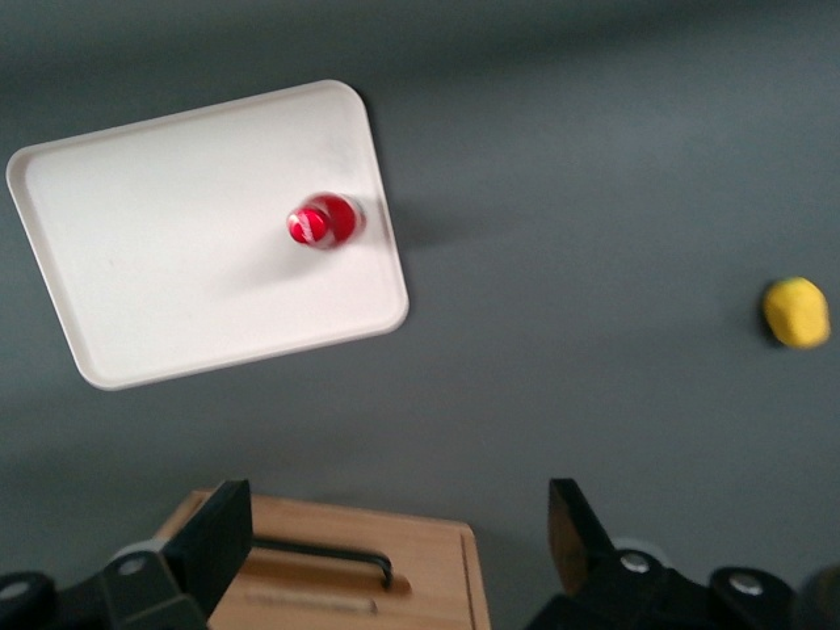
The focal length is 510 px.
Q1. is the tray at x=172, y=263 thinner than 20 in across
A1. Yes

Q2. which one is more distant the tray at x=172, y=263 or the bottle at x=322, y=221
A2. The tray

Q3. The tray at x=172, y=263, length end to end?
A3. ~38.0 cm

